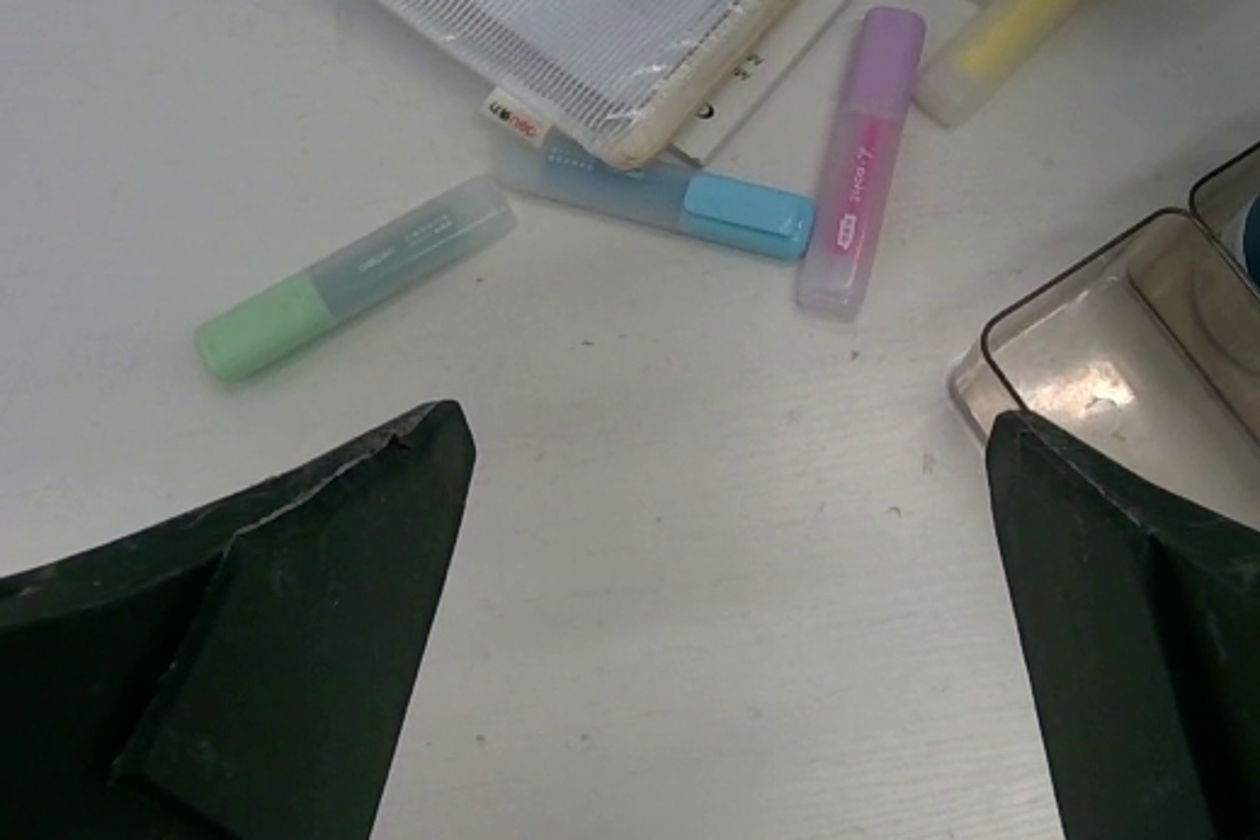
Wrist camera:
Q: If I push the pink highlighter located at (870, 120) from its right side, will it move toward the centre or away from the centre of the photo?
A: toward the centre
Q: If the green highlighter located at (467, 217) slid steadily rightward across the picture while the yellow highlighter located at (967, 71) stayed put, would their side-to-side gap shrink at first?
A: yes
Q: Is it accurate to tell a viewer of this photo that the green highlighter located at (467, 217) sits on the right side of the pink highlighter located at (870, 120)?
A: no
